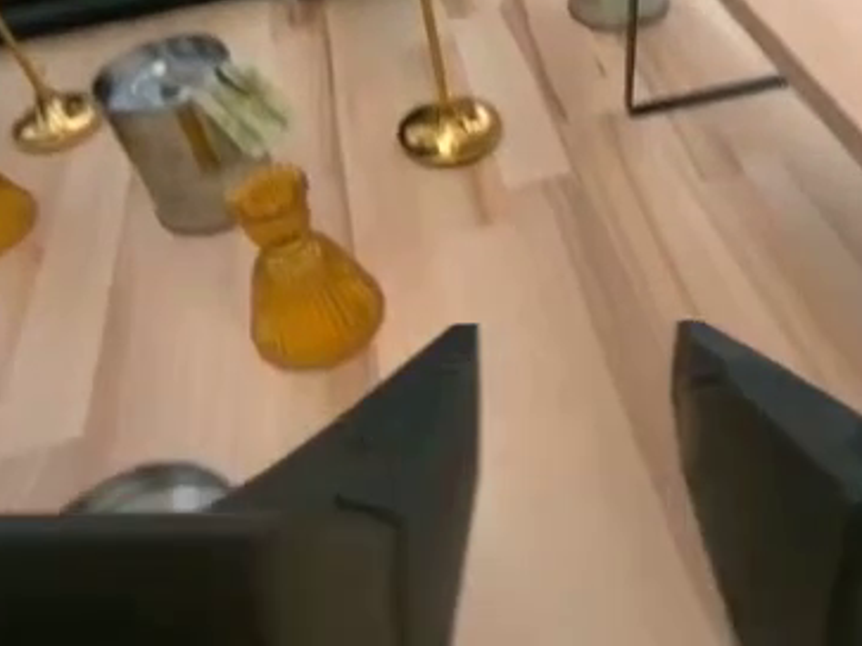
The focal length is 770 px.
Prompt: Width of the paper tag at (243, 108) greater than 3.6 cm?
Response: Yes.

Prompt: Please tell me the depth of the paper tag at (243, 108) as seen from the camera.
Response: About 41.4 cm.

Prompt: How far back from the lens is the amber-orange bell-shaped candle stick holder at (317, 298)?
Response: About 37.4 cm.

